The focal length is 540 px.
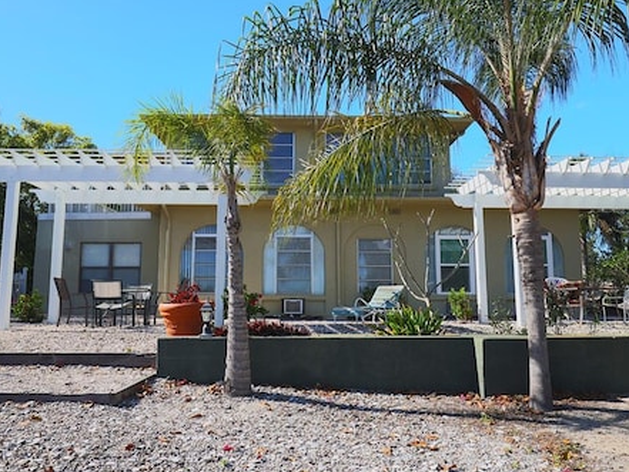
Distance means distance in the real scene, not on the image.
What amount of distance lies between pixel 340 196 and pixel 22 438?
4.23 meters

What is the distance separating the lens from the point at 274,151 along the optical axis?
50.1 ft

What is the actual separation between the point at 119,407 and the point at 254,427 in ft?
4.94

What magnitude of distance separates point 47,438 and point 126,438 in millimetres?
620

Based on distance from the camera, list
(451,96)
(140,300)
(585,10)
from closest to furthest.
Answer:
(585,10)
(451,96)
(140,300)

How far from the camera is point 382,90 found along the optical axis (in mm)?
6334

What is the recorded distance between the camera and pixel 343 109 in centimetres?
631

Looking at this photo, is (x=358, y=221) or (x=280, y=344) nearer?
(x=280, y=344)

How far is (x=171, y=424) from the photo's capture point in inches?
191

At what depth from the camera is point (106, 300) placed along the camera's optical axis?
12.4 meters

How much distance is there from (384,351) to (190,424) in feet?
8.81

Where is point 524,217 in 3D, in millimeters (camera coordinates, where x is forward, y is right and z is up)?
(5952, 2296, 202)

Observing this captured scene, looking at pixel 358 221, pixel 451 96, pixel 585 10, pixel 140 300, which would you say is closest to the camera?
pixel 585 10

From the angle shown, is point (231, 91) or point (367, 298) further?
point (367, 298)

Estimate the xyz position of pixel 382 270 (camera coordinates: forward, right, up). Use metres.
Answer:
(14.88, 1.88, -0.95)

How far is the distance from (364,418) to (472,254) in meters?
10.6

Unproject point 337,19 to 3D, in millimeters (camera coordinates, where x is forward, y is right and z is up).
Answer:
(6108, 256, 2446)

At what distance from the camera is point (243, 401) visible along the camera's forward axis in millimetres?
5789

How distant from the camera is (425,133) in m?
6.57

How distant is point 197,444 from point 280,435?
72 centimetres

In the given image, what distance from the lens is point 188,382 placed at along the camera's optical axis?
21.5ft

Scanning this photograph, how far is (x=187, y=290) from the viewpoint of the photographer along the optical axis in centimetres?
887

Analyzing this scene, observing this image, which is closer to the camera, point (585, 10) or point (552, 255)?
point (585, 10)
